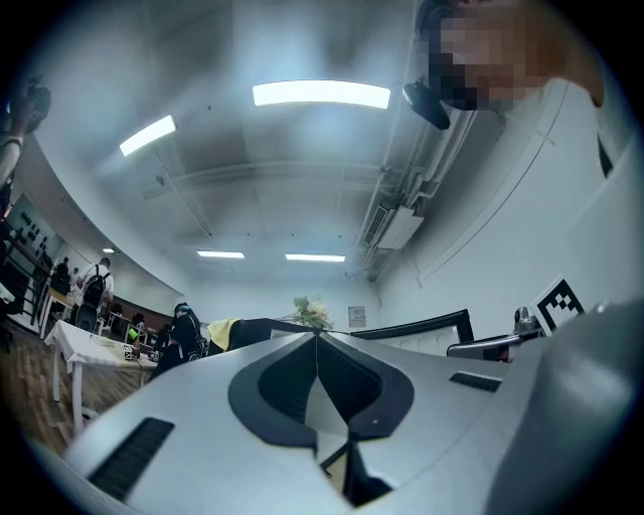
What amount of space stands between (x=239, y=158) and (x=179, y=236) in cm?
307.7

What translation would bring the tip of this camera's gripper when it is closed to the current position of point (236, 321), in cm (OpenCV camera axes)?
(-24.1, 12.5, 26.3)

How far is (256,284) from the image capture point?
13.132ft

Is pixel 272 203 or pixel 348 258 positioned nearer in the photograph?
pixel 272 203

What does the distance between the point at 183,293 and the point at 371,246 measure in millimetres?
5305

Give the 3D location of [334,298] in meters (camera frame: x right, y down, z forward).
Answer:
(0.379, 1.124, 4.061)

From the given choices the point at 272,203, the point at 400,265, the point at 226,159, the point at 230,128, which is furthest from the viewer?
the point at 400,265

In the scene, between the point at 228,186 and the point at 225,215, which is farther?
the point at 225,215

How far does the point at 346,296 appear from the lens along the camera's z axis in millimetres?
4119

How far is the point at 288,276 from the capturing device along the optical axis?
165.77 inches

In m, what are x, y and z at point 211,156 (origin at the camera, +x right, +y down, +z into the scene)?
(-1.786, -1.662, 1.896)

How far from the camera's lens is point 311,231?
3388mm

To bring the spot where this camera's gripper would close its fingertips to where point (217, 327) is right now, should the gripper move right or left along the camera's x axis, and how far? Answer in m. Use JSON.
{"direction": "left", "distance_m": 0.338}

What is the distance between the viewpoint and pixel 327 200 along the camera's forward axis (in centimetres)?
269.8

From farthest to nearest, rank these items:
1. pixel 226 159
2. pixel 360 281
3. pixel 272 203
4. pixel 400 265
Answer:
pixel 360 281 > pixel 400 265 > pixel 272 203 > pixel 226 159

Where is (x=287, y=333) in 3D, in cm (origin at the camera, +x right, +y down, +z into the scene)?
(-8.4, 19.1, 35.3)

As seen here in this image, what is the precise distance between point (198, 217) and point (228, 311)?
8.146ft

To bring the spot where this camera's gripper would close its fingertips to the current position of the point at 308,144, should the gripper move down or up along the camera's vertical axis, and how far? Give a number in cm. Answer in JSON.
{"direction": "up", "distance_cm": 168.4}

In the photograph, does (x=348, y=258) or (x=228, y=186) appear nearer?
(x=228, y=186)

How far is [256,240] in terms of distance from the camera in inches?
141.66

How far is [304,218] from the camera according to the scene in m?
3.066

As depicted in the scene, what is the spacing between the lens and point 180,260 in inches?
141.23

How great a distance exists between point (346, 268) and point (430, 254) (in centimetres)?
215.5

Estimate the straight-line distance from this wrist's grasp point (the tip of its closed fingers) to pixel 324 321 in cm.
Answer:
38.4

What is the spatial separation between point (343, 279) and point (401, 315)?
1890 mm

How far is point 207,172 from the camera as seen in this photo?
200.7 centimetres

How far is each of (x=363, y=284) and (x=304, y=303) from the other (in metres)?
4.087
